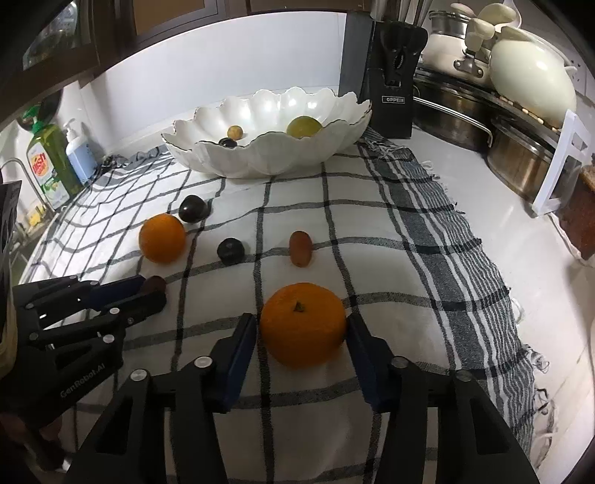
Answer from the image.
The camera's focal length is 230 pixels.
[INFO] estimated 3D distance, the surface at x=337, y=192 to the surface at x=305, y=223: 5.6 centimetres.
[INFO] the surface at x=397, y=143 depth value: 31.1 centimetres.
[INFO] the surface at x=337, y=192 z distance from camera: 22.5 centimetres.
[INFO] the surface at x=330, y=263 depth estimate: 16.8 centimetres.
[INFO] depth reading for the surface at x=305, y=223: 19.8 centimetres.
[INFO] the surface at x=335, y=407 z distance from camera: 10.4 centimetres.
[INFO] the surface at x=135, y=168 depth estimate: 35.1 centimetres.
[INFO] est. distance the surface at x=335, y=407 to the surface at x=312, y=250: 11.3 centimetres.
